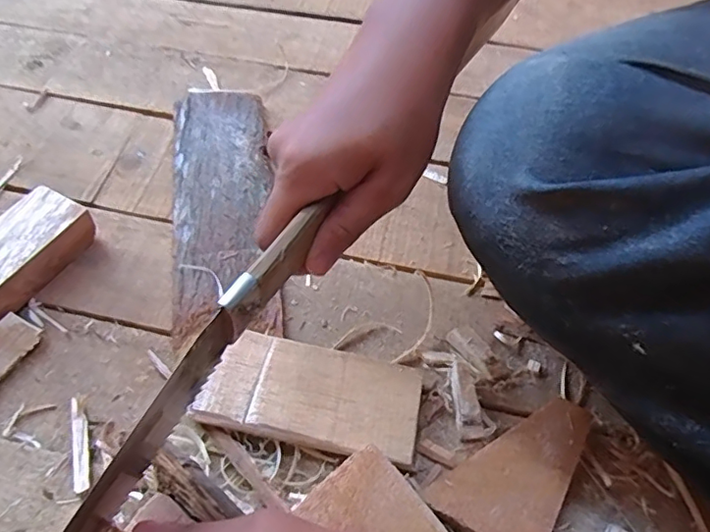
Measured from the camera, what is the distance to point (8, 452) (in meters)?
0.313

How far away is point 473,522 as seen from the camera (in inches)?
11.26

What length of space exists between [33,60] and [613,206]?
0.539 meters

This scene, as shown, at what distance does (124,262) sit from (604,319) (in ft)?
1.039

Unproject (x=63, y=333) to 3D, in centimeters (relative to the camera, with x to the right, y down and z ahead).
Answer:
(-19.4, 4.5, 35.9)

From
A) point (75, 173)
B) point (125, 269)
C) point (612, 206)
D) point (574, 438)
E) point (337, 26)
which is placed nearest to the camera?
point (612, 206)

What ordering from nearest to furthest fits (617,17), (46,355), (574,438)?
(574,438) < (46,355) < (617,17)

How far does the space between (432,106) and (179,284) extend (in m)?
0.208

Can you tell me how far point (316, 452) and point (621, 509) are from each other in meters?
0.173

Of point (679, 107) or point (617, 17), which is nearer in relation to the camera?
point (679, 107)

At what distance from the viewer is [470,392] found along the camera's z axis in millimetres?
332

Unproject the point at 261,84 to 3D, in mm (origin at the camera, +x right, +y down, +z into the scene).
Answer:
(-87, -165, 514)

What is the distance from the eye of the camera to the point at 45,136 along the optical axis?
0.471 metres

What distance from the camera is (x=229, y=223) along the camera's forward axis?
40.2cm

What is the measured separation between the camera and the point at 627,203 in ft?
0.730

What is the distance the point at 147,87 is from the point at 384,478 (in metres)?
0.407

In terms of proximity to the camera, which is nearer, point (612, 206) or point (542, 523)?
point (612, 206)

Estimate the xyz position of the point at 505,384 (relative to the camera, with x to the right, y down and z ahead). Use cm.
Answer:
(9.4, 7.5, 34.8)

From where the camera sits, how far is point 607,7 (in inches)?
24.76

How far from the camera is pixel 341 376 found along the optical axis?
1.088ft

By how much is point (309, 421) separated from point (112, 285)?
17.8 cm

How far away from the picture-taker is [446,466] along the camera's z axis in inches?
12.42
